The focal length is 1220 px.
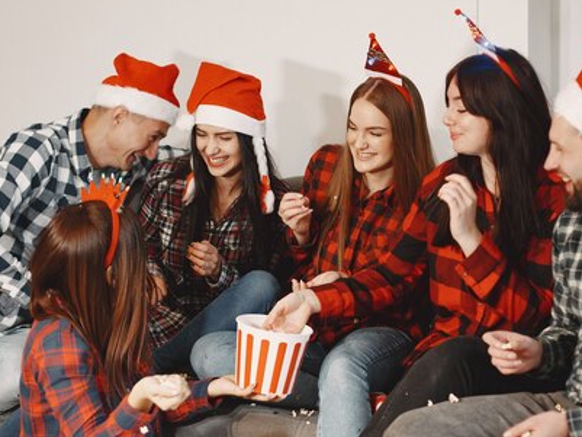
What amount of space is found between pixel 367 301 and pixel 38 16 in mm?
1784

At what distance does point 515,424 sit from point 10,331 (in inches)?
56.1

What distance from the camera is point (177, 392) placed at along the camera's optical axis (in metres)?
2.24

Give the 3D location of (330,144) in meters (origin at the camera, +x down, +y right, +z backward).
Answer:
(-0.21, 0.11, -3.38)

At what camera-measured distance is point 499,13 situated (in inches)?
128

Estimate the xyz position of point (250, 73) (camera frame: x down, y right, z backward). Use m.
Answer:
(-0.44, -0.12, -3.72)

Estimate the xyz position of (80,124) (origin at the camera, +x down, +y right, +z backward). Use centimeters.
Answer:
(-25, -56, -328)

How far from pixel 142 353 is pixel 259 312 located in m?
0.54

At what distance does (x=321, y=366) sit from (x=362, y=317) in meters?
0.15

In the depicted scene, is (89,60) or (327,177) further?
(89,60)

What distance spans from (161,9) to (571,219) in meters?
1.84

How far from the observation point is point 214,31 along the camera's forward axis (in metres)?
3.74

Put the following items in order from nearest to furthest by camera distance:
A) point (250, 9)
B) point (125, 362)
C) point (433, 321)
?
point (125, 362) < point (433, 321) < point (250, 9)

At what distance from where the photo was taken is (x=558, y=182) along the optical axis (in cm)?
271

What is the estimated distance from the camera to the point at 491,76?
270 cm

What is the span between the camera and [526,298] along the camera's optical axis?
2661mm

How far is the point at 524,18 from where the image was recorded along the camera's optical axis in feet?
10.5

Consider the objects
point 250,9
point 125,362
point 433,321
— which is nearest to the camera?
point 125,362

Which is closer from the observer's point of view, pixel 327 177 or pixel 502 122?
pixel 502 122

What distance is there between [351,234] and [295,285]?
303mm

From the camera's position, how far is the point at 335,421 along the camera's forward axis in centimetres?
259

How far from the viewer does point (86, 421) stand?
2.36 meters
